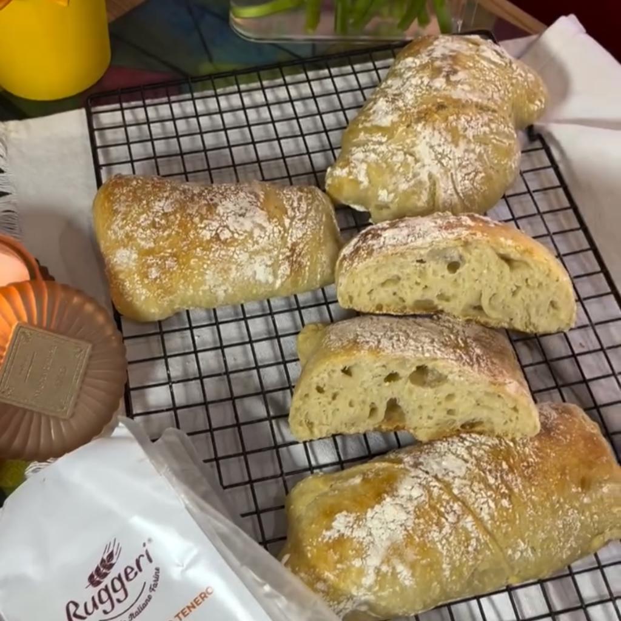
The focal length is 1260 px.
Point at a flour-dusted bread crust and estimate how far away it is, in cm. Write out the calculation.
Pixel: (210, 243)
Edge pixels: (99, 243), (339, 239)
Size in pixels = √((339 - 99)² + (243 - 239)²) = 240 px
True size ≈ 14.5 cm
Depth = focal length × true size / size in pixels = 1260 × 14.5 / 240 = 76.1 cm
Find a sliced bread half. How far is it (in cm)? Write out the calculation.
Pixel: (410, 379)
Edge pixels: (302, 375), (525, 384)
Size in pixels = √((525 - 302)² + (384 - 375)²) = 223 px
True size ≈ 12.5 cm
Depth = focal length × true size / size in pixels = 1260 × 12.5 / 223 = 70.6 cm
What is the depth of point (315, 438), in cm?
72.7
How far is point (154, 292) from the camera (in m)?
0.75
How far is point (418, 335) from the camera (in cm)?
69.8
